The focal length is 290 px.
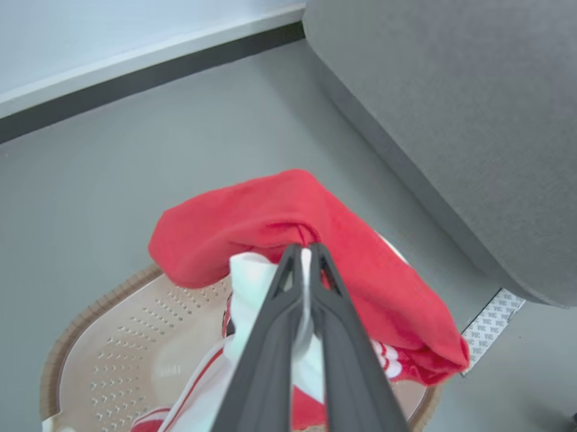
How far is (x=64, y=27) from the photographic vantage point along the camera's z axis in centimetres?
37.4

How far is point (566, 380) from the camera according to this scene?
417 millimetres

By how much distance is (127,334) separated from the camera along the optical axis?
10.87 inches

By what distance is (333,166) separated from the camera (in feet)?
1.69

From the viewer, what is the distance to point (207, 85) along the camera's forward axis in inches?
21.74

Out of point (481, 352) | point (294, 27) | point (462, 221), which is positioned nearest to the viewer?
point (462, 221)

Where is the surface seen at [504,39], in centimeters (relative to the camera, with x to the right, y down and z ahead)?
(18.8, -15.5, 24.6)

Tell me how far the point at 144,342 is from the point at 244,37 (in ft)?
1.73

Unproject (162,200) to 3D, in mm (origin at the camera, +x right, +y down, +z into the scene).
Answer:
(-188, -23, 447)

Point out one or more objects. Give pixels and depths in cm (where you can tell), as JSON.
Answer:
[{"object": "brown-rimmed basket", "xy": [113, 336], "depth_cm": 26.1}, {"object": "red cloth", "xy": [275, 210]}, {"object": "patterned white strip", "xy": [488, 326], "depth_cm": 43.3}]

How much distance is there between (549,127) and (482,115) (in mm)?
56

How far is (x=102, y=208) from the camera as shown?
42.7cm

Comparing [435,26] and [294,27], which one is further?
[294,27]

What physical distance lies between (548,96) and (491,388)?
40.2 centimetres

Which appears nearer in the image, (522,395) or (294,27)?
(522,395)

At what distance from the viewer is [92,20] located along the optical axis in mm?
389

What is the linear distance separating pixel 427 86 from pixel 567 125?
0.431 ft

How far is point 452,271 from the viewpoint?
1.523 feet
